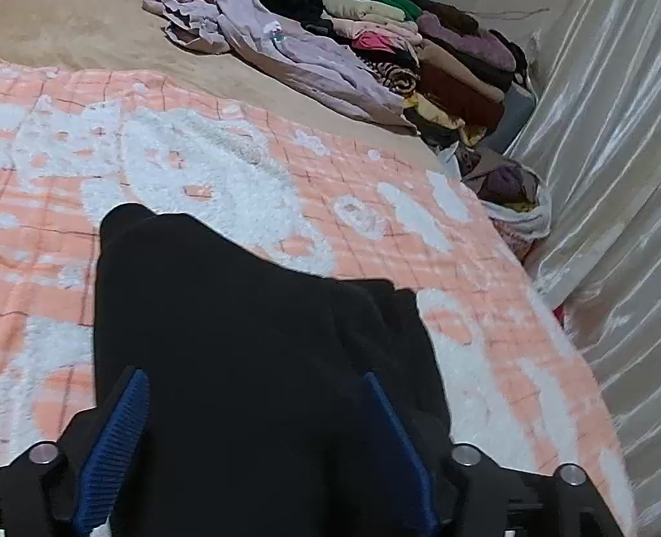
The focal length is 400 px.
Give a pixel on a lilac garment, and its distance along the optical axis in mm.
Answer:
(290, 43), 828 mm

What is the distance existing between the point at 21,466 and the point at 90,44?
661 millimetres

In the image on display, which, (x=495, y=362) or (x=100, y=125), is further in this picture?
(x=495, y=362)

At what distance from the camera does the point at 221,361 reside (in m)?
0.172

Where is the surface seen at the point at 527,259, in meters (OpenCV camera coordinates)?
(0.842, -0.039, 1.543)

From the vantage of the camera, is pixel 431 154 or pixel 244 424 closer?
pixel 244 424

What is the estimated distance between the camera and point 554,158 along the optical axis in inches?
63.30

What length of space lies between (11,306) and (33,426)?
0.074m

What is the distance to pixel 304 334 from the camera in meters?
0.205

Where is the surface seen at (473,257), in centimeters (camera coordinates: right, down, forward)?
(21.0, -1.6, 55.4)

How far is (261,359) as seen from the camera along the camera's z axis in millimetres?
181

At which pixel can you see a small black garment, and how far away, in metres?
(258, 399), 0.165 metres

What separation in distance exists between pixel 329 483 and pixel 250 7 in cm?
93.9

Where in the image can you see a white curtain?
(647,141)

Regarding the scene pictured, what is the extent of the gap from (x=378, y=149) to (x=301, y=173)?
26.8cm

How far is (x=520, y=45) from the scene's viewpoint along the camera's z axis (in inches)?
68.44

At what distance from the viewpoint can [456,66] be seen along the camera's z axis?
1537 millimetres

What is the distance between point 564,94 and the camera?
1.516 metres

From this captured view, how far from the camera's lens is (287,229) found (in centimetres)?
36.4

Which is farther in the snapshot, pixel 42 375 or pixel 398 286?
pixel 398 286
